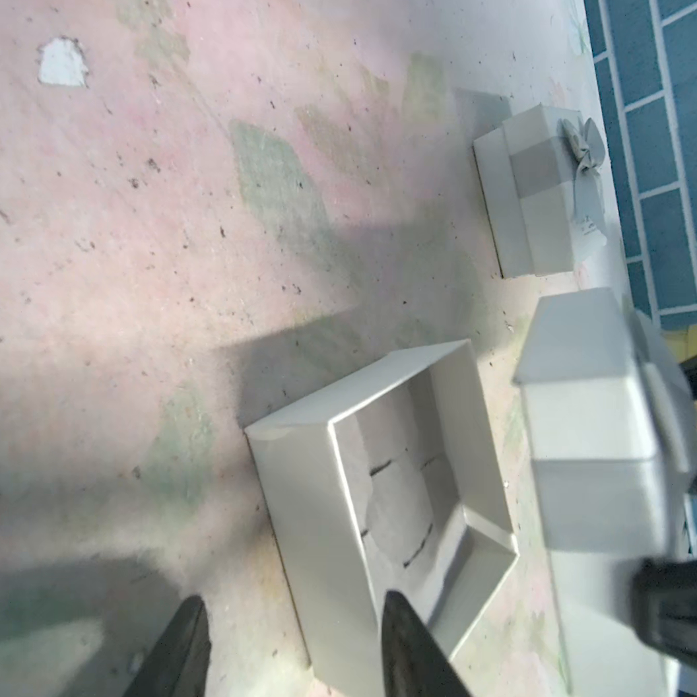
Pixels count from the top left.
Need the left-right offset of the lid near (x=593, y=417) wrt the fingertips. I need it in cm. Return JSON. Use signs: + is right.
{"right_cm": 5.6}
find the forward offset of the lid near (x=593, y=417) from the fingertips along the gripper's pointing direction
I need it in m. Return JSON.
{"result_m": 0.006}
